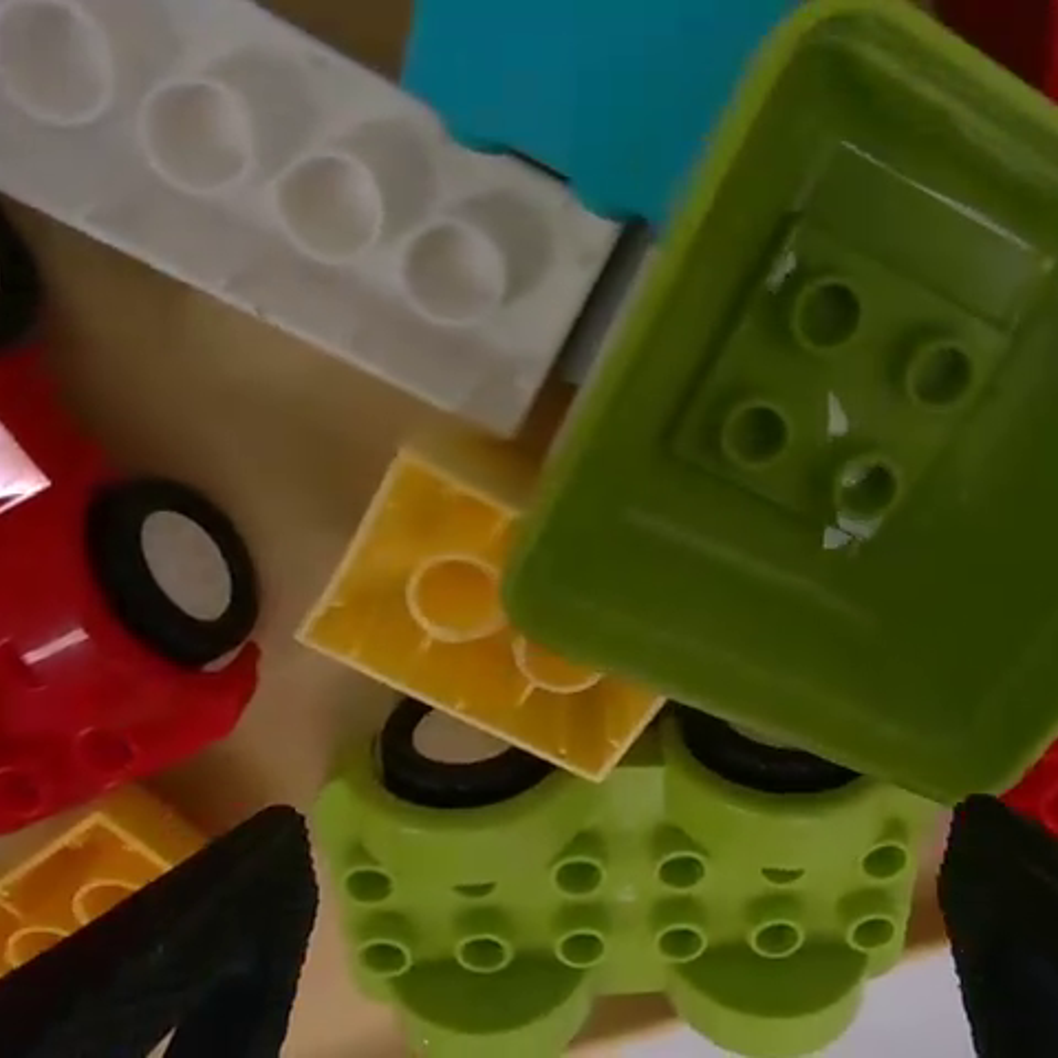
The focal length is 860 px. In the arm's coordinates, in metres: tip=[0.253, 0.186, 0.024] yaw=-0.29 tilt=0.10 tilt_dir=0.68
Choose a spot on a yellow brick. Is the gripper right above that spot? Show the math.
Yellow brick: pixel (481, 620)
Going straight down, the gripper lands at: (619, 700)
Offset right in the image ≈ -0.019 m
Offset up in the image ≈ 0.014 m
Image right, in the arm's axes = (cos(yaw), sin(yaw)) = (cos(-0.29), sin(-0.29)) = (0.958, -0.286)
Image up, in the arm's axes = (-sin(yaw), cos(yaw)) = (0.286, 0.958)
Move = offset right * image right + offset up * image up = -0.019 * (0.958, -0.286) + 0.014 * (0.286, 0.958) = (-0.014, 0.019) m
Goal = tip + move = (0.253, 0.186) + (-0.014, 0.019) = (0.239, 0.205) m
Length of the move = sqrt((-0.014)^2 + 0.019^2) = 0.024 m
Lined up (within 0.02 m)? 0.024 >= 0.02, so no
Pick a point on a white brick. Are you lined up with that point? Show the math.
White brick: pixel (267, 166)
Going straight down, the gripper lands at: (619, 700)
Offset right in the image ≈ -0.042 m
Offset up in the image ≈ 0.071 m
Image right, in the arm's axes = (cos(yaw), sin(yaw)) = (cos(-0.29), sin(-0.29)) = (0.958, -0.286)
Image up, in the arm's axes = (-sin(yaw), cos(yaw)) = (0.286, 0.958)
Move = offset right * image right + offset up * image up = -0.042 * (0.958, -0.286) + 0.071 * (0.286, 0.958) = (-0.020, 0.080) m
Goal = tip + move = (0.253, 0.186) + (-0.020, 0.080) = (0.233, 0.266) m
Length of the move = sqrt((-0.020)^2 + 0.080^2) = 0.082 m
Lined up (within 0.02 m)? 0.082 >= 0.02, so no
